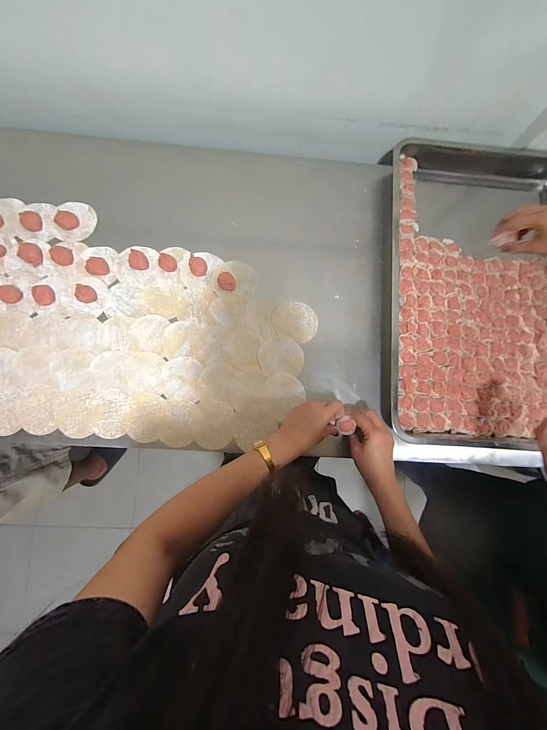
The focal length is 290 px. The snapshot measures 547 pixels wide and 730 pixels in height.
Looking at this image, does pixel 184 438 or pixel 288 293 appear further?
pixel 288 293

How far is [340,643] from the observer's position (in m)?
0.166

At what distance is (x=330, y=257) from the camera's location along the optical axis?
0.567m

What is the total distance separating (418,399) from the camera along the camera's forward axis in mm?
511

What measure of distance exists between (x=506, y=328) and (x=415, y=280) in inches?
7.62

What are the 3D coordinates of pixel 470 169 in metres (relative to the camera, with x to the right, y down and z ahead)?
(0.473, -0.468, 0.686)

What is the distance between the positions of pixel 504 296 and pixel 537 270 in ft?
0.283

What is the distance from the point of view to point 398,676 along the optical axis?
16.0 centimetres

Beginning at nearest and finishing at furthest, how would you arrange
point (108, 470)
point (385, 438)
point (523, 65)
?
point (385, 438) → point (523, 65) → point (108, 470)

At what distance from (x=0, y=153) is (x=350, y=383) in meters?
0.827

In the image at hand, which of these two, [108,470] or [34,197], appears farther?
[108,470]

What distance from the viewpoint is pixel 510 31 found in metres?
0.467

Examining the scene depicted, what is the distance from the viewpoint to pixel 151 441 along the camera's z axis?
1.648ft

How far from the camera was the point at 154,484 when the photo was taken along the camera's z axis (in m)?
1.277

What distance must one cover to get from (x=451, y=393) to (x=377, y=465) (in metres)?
0.210

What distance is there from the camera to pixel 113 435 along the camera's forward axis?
50.0 cm

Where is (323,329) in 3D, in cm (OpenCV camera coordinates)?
(9.7, -6.9, 55.3)

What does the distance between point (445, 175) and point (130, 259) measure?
773mm

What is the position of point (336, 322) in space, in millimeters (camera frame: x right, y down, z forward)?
(122, -83, 558)

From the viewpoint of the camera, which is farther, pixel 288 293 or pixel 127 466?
pixel 127 466

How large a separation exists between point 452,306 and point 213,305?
1.484 feet

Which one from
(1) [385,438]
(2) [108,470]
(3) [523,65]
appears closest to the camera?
(1) [385,438]

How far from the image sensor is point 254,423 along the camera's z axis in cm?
51.7
